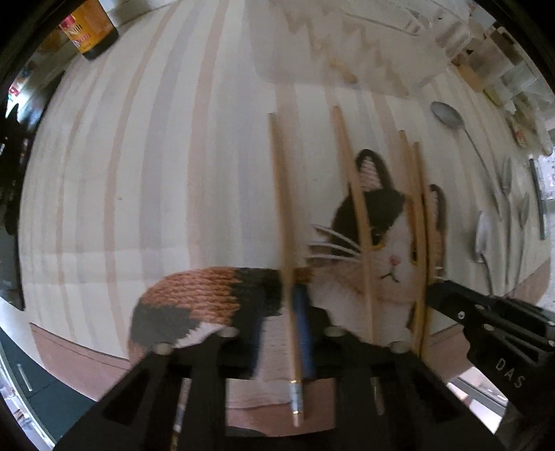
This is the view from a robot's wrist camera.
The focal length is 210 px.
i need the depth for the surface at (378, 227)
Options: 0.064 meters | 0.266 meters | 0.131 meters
0.131 meters
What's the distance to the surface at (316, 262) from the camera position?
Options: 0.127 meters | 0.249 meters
0.127 meters
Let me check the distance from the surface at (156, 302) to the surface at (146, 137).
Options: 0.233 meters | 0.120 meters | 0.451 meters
0.120 meters
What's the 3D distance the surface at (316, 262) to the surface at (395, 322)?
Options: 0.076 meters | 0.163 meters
0.076 meters
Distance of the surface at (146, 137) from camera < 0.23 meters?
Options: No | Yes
Yes
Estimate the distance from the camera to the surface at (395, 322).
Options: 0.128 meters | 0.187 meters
0.128 meters
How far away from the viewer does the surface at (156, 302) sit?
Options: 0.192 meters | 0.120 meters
0.120 meters
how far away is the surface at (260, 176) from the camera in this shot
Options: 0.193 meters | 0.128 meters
0.128 meters
